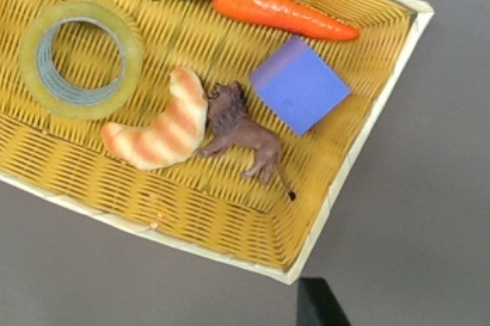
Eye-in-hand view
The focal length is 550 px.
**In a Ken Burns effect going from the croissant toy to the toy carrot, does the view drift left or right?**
right

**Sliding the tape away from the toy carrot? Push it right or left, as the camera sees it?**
left

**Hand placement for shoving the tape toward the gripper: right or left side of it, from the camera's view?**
left

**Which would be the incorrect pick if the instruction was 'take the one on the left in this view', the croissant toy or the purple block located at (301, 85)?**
the purple block

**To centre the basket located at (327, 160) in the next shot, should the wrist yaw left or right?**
right

